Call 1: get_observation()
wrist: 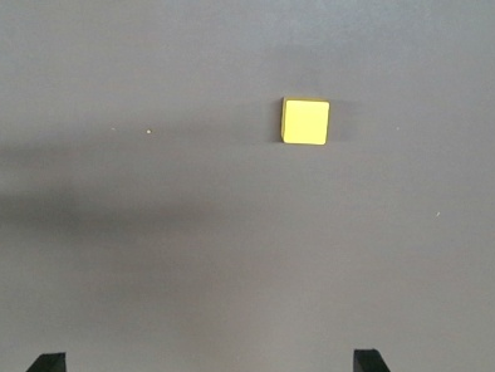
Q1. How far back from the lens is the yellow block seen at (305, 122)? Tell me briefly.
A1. 56.4 cm from the camera.

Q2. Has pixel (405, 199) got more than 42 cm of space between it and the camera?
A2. yes

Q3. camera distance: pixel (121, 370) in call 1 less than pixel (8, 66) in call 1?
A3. no

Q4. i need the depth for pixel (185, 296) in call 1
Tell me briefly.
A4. About 67.8 cm from the camera.

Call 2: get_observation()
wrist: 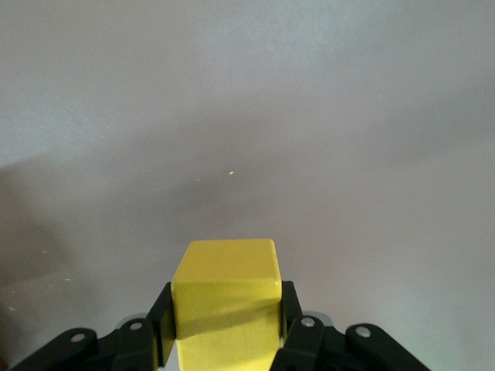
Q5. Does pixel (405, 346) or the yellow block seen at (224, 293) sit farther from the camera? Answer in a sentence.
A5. I'd go with pixel (405, 346).

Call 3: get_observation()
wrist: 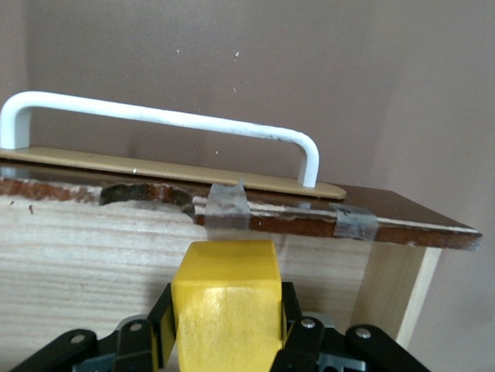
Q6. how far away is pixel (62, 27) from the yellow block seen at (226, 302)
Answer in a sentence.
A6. They're about 27.9 cm apart.

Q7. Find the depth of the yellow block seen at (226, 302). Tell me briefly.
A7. Roughly 13.3 cm.

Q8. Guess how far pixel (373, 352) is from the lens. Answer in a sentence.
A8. Pixel (373, 352) sits about 9.6 cm away.

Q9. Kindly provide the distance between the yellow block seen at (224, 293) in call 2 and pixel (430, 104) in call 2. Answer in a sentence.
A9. I get 34.8 cm.

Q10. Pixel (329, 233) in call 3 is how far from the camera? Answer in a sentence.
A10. The camera is 13.6 cm from pixel (329, 233) in call 3.

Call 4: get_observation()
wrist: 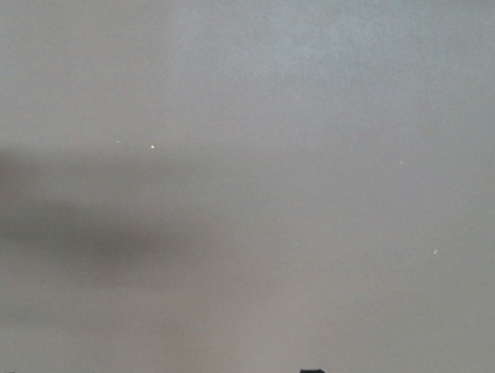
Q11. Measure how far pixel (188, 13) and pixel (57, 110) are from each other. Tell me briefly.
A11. approx 20.5 cm

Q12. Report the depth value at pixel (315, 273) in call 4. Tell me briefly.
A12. Looks like 65.5 cm.

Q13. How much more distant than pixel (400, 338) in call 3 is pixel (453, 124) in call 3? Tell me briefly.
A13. Just about 14.1 cm.

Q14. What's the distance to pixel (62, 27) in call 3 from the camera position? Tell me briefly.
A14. About 26.2 cm.

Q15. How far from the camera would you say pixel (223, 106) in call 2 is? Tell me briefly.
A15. About 36.2 cm from the camera.

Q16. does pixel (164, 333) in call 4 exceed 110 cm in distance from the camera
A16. no

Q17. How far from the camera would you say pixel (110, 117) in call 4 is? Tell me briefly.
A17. Close to 60.3 cm.

